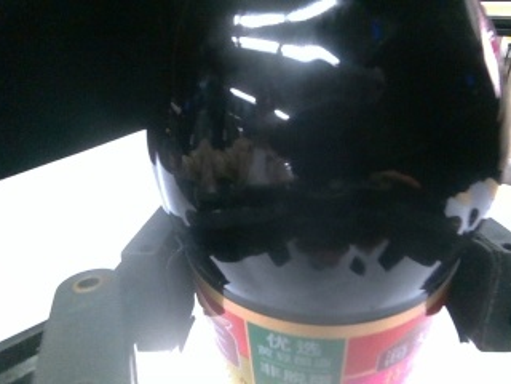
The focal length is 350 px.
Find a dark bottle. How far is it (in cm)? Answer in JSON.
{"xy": [328, 148], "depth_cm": 4.6}
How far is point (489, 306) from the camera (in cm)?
7.4
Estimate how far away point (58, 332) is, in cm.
5.3
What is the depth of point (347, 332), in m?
0.063
